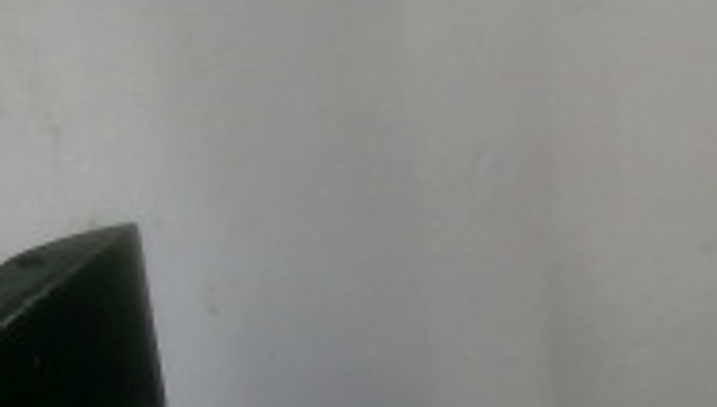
Tell me: the surface at (504, 24) or the surface at (182, 362), which is nearer the camera? Tell me briefly.

It's the surface at (504, 24).

Work out how far the surface at (431, 167) is from the camera's viewpoint. Tell me briefly.

I'd say 25.7 cm.

From the camera, how far is the surface at (684, 209)? Tell me briefly.

The camera is 24.3 cm from the surface at (684, 209).

How far is it from the surface at (423, 124) over to the surface at (182, 362)? Tell me briefly.

11.5 cm

Quick one: depth of the surface at (312, 36)? Tell me briefly.

About 25.7 cm from the camera.

